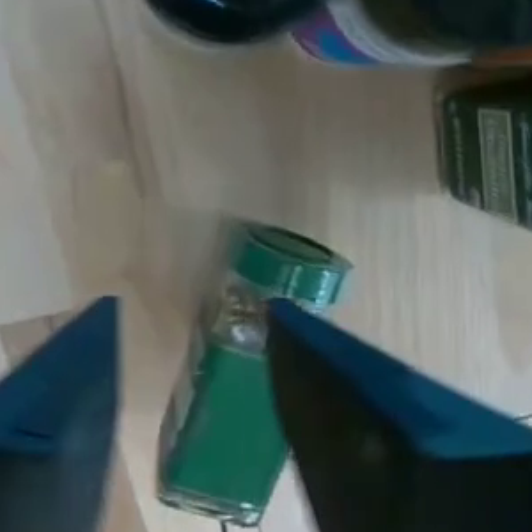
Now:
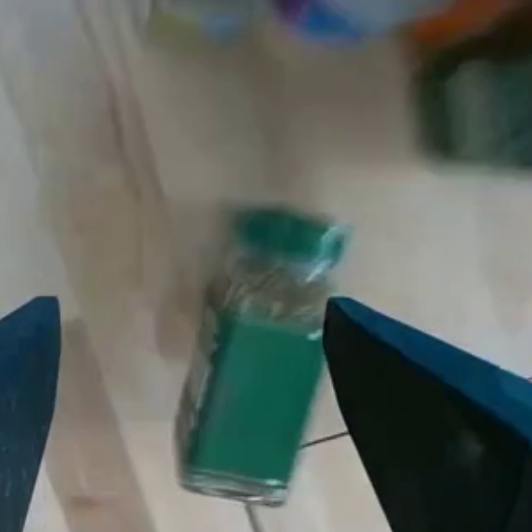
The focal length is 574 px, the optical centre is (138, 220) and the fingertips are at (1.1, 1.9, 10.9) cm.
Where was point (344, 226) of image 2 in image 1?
[346, 261]
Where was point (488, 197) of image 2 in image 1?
[505, 238]
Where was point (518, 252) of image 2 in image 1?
[531, 296]
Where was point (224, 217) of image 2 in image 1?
[225, 227]
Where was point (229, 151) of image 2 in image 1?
[238, 160]
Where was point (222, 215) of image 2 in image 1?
[223, 225]
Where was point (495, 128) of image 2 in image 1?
[512, 186]
